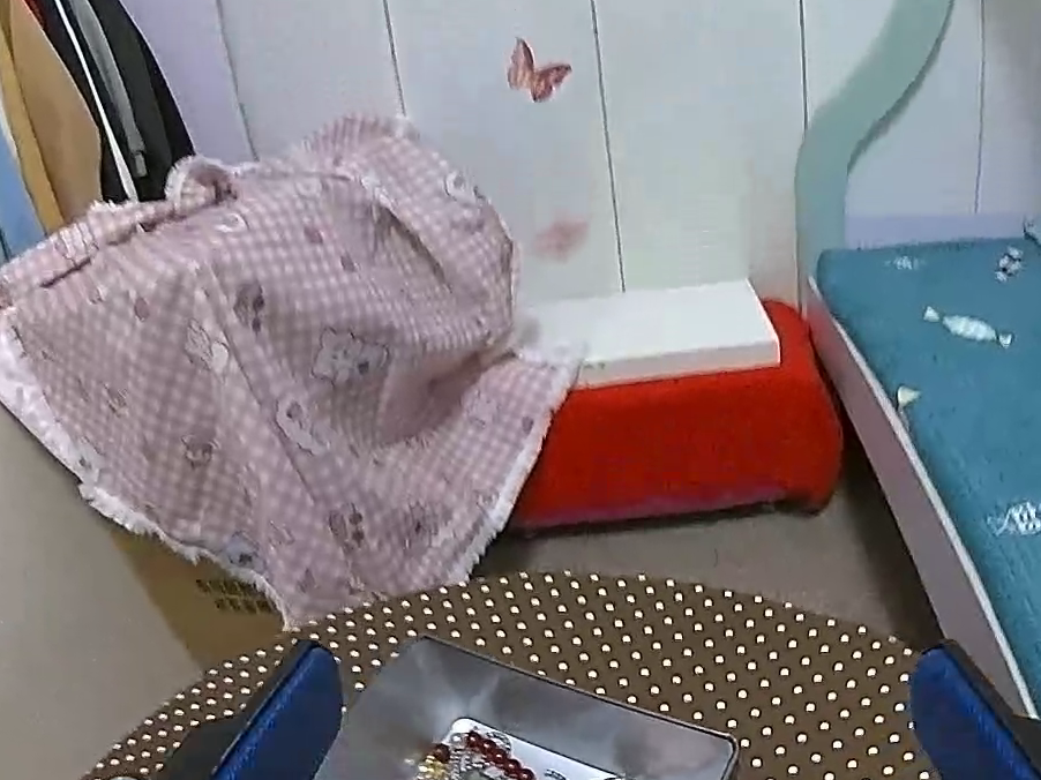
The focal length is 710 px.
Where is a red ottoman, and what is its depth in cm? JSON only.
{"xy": [698, 443], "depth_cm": 129.6}
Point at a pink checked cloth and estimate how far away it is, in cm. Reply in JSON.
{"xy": [269, 366], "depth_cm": 76.1}
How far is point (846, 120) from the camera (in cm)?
126.7
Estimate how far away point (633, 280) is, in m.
1.489
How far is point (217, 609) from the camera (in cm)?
100.6
